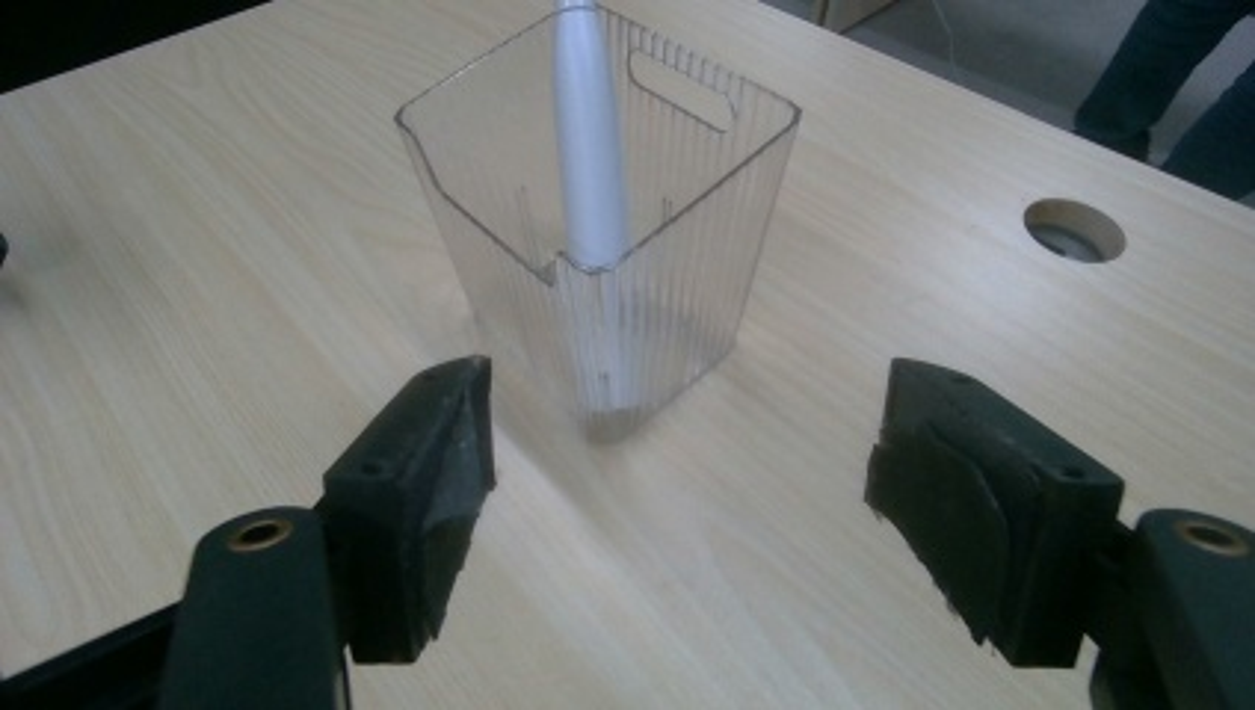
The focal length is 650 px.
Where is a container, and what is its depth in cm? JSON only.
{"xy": [682, 297], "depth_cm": 22.1}
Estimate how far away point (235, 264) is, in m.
0.33
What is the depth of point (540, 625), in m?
0.22
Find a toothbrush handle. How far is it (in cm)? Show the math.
Pixel: (587, 131)
Edges: (557, 136), (619, 131)
Apparent span = √((619 − 557)² + (136 − 131)²) = 62 px
True span ≈ 2.3 cm
Depth = focal length × true span / apparent span = 650 × 2.3 / 62 = 24.1 cm
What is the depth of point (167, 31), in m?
0.52
